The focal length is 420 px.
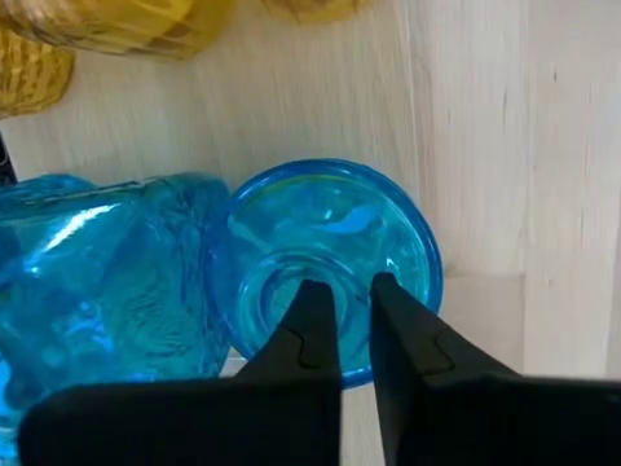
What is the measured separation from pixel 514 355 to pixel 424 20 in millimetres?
201

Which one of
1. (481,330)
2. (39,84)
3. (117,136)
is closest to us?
(39,84)

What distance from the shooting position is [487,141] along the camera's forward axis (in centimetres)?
22.2

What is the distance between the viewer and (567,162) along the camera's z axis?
22.0cm

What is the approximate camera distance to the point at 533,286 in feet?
0.797

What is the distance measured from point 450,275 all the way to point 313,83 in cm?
13.8

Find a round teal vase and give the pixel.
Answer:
(400,246)

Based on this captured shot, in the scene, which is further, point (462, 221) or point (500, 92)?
point (462, 221)

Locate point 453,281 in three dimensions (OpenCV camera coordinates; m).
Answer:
(0.085, 0.029, 0.249)

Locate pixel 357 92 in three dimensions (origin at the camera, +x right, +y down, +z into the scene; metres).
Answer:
(0.020, -0.060, 0.180)

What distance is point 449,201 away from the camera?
0.770 feet

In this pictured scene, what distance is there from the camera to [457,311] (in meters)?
0.254

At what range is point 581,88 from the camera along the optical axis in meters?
0.209

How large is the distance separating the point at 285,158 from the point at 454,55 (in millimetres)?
104

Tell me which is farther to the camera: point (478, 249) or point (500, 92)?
point (478, 249)

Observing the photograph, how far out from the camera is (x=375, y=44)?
174mm

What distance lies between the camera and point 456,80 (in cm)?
21.6

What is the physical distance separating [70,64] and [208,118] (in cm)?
6.9
